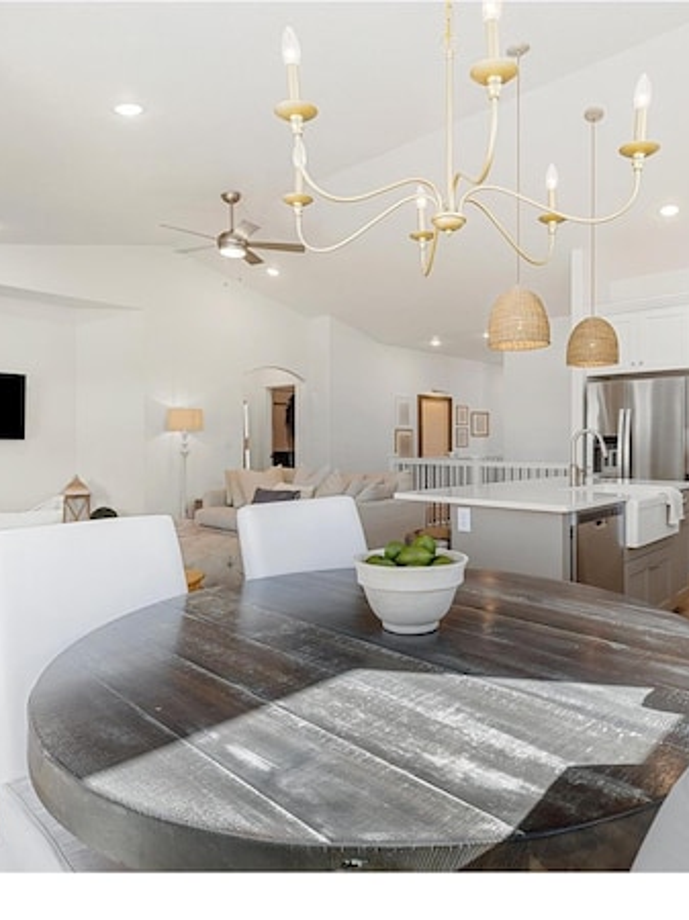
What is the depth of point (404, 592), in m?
1.31
